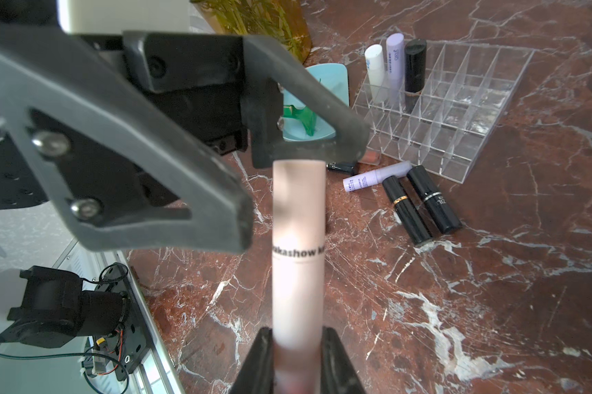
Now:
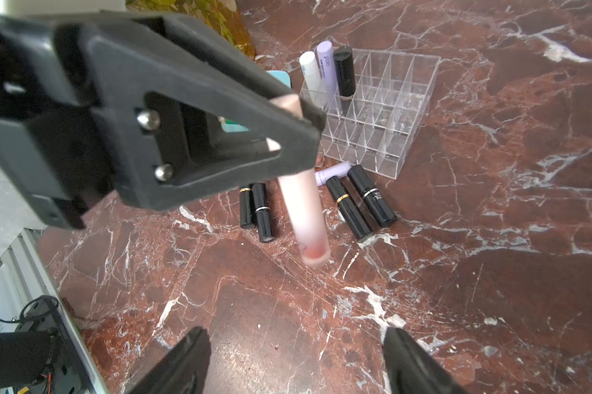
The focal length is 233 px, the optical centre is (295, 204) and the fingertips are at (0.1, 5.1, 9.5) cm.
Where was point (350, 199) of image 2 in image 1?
[409, 201]
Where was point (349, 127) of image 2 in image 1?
[413, 125]
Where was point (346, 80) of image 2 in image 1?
[415, 75]
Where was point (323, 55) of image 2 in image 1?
[392, 49]
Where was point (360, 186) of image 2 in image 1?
[421, 188]
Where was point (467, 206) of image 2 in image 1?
[550, 220]
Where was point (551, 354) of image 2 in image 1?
out of view
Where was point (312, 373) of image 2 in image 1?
[358, 371]
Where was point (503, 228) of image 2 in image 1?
out of view
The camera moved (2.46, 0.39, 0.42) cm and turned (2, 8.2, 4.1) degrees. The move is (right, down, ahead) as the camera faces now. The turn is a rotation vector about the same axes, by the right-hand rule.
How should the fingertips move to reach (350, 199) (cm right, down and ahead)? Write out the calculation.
Match in image 1: (409, 201)
Lens distortion: small
With the camera's turn undone = (409, 201) rotated by (-2, -8.2, -4.1) degrees = (370, 203)
Shift in x = 370 - 350 = 20 px
Pixels from centre = 370 - 295 = 75 px
Depth = (focal length * move right - pixels from centre * move ahead) / shift = (233 * 2.46 - 75 * 0.42) / 20 = (573.18 - 31.5) / 20 = 541.68 / 20 = 27.1 cm
Right of the camera = (x - centre x) * depth / focal length = (350 - 295) * 27.1 / 233 = 6.4 cm
Down from the camera = (y - centre y) * depth / focal length = (199 - 204) * 27.1 / 233 = -0.6 cm
Offset = (right, down, depth) - fingertips = (6.4, -0.6, 27.1) - (0.1, 5.1, 9.5) = (6.3, -5.7, 17.6) cm
Would the fingertips close on that exact spot? no
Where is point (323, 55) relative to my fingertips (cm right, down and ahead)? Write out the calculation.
Match in image 1: (392, 49)
Lens distortion: small, but non-square pixels can throw off triangulation
Estimated depth ≈ 25.2 cm
Right of the camera ≈ 3.0 cm
Down from the camera ≈ -15.0 cm
Offset = (right, down, depth) - fingertips = (3.0, -15.0, 25.2) - (0.1, 5.1, 9.5) = (2.9, -20.1, 15.7) cm
Would the fingertips close on that exact spot? no
